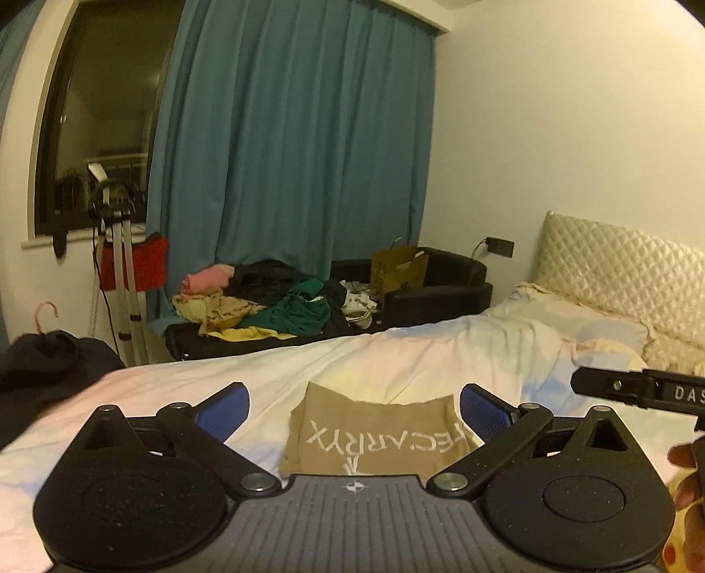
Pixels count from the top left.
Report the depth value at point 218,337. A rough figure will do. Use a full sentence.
In this image, the depth of point 218,337 is roughly 118 centimeters.

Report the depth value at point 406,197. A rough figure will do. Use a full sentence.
In this image, the depth of point 406,197 is roughly 202 centimeters.

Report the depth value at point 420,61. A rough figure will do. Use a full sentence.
In this image, the depth of point 420,61 is roughly 169 centimeters.

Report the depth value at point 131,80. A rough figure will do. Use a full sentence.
In this image, the depth of point 131,80 is roughly 112 centimeters.

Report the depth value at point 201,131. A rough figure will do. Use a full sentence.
In this image, the depth of point 201,131 is roughly 125 centimeters.

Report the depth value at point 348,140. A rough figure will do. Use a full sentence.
In this image, the depth of point 348,140 is roughly 170 centimeters.

